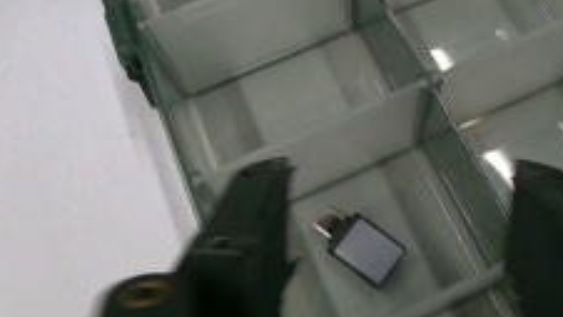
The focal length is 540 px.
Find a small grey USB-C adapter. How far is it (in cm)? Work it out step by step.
Pixel: (362, 245)
Opposite edges: (322, 217), (392, 269)
Apparent size = √((392 − 322)² + (269 − 217)²) = 87 px
Physical size ≈ 2.7 cm
Distance = focal length × physical size ÷ apparent size = 540 × 2.7 ÷ 87 = 16.8 cm
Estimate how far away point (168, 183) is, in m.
0.175
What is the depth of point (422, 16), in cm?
19.1
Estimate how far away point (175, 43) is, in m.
0.156
